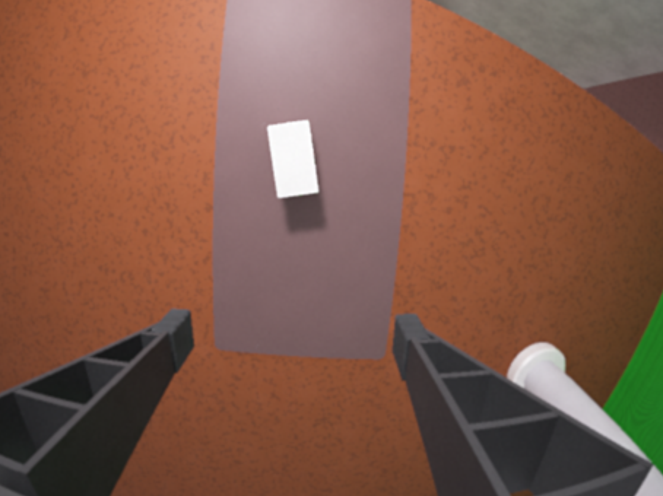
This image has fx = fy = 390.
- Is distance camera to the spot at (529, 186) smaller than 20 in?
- yes
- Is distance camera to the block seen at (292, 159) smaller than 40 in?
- yes
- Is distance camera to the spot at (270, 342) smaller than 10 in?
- no
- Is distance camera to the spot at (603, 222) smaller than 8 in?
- no
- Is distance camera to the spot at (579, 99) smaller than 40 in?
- yes
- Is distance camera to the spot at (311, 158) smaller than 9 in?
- no
